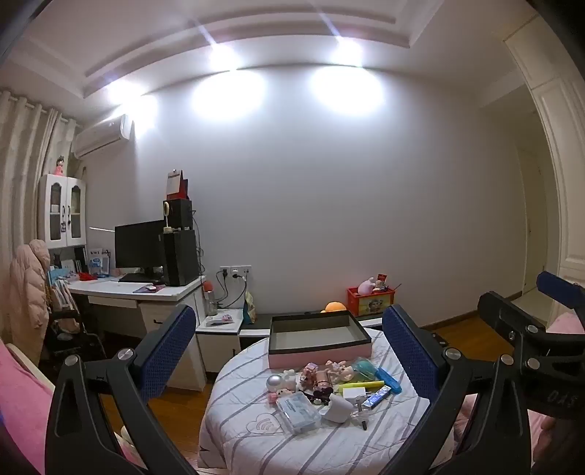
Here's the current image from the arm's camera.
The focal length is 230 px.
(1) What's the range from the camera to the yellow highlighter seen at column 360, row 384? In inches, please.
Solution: around 15.8 in
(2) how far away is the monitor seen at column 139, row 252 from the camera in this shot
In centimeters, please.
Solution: around 151.3 cm
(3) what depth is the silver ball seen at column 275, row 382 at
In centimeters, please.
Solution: around 42.2 cm
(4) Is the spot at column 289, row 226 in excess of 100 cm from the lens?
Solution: yes
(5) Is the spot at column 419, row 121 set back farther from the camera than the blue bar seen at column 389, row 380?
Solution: yes
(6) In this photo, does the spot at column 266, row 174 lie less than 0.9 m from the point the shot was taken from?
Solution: no
